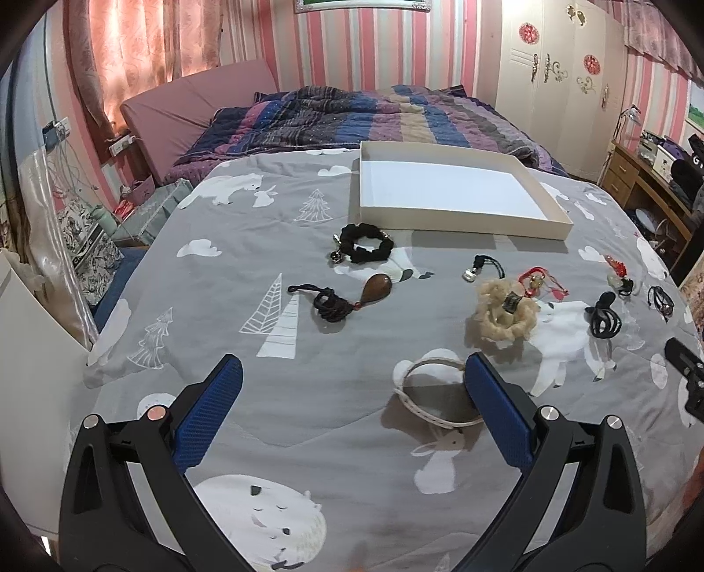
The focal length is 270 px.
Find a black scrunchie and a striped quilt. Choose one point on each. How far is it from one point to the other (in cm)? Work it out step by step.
Black scrunchie: pixel (350, 233), depth ≈ 31.9 cm
Striped quilt: pixel (309, 118), depth ≈ 144.0 cm
Gap across the image ≈ 97.2 cm
Depth gap = 144.0 − 31.9 = 112.1 cm
Total distance = √(gap across the image² + depth gap²) = √(97.2² + 112.1²) = 148.4 cm
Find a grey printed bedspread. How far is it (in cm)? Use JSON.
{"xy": [357, 483], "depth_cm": 15.8}
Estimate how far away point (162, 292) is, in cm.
28.2
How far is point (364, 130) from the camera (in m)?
1.214
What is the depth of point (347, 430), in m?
0.187
